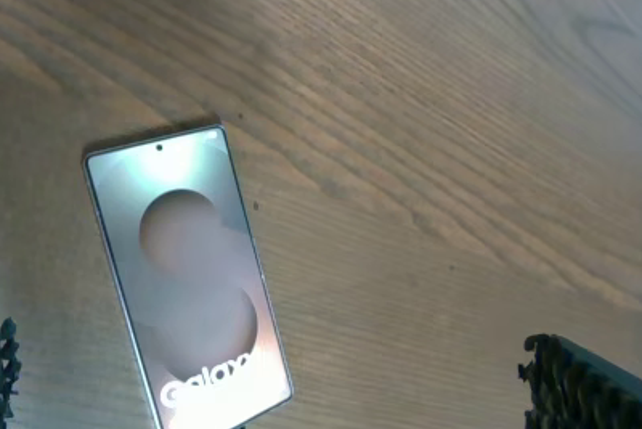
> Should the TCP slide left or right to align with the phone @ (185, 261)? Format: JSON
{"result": "left"}
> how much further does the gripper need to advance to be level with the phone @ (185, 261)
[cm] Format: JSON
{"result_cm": 15.6}
